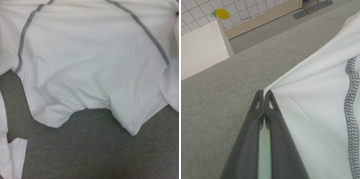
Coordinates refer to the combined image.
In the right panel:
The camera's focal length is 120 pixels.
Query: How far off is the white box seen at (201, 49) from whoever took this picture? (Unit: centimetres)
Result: 50.6
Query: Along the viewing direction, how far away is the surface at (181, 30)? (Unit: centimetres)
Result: 54.8
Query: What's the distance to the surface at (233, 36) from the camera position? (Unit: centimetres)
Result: 70.0
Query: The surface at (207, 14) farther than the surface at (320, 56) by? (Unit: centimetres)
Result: 37.8
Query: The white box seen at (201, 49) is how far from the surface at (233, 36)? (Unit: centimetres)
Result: 25.5
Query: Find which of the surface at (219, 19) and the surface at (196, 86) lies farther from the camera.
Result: surface at (219, 19)
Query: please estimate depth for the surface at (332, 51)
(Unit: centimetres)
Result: 16.2
